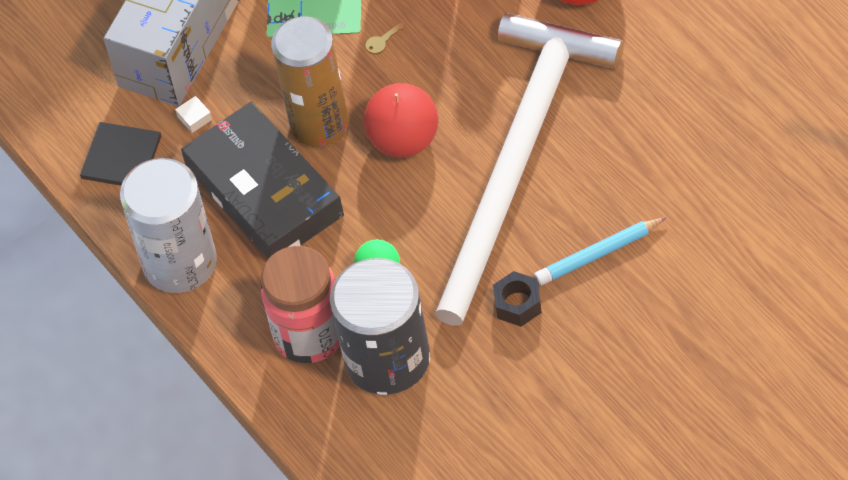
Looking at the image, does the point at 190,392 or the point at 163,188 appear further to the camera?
the point at 190,392

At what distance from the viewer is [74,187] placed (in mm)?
3106

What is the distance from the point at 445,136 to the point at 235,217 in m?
0.20

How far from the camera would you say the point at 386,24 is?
316.7 centimetres

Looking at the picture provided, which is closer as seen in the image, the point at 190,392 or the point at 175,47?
the point at 175,47

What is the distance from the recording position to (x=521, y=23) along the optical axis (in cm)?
312.1

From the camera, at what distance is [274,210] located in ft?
9.95

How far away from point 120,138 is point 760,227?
0.58m

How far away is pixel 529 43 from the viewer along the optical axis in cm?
312.0

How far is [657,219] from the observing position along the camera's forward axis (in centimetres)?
301.9

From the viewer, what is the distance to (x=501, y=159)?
3.05 m

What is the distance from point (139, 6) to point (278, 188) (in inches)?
8.49

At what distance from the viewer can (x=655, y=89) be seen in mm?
3102

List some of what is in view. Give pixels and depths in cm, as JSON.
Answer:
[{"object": "can", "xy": [380, 326], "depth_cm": 287.1}, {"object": "tile", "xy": [118, 152], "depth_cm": 311.3}]

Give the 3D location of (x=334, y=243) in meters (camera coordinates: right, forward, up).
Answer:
(-0.078, 3.049, -0.003)

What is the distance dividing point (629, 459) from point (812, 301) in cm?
21.6

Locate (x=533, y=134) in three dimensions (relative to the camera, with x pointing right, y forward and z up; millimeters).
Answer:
(96, 3065, 93)

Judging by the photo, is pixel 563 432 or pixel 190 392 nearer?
pixel 563 432
